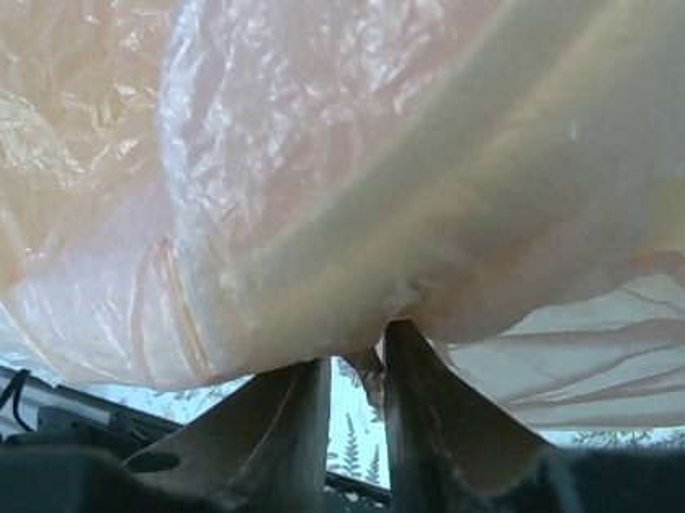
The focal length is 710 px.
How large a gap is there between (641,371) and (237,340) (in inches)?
8.71

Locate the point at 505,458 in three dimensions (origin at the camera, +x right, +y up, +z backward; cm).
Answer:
(1.8, -2.2, -7.6)

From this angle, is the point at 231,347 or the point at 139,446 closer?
the point at 231,347

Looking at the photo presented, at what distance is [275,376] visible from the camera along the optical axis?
10.9 centimetres

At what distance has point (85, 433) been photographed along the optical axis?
0.611 meters

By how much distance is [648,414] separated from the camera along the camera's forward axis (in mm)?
283

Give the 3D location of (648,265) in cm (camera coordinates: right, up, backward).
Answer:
(12.1, -0.4, -27.7)

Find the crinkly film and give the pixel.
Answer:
[314,89]

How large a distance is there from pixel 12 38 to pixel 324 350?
104mm

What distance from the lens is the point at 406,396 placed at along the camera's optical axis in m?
0.104

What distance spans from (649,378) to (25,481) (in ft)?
0.929

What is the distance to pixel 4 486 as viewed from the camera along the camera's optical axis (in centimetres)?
3.4

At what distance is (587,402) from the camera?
295 millimetres

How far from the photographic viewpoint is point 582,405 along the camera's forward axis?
0.295 m

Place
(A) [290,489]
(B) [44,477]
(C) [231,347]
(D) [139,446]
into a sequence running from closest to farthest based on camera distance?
(B) [44,477]
(A) [290,489]
(C) [231,347]
(D) [139,446]

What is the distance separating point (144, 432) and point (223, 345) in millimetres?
498

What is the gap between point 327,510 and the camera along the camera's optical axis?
413mm

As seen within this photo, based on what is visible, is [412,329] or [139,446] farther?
[139,446]
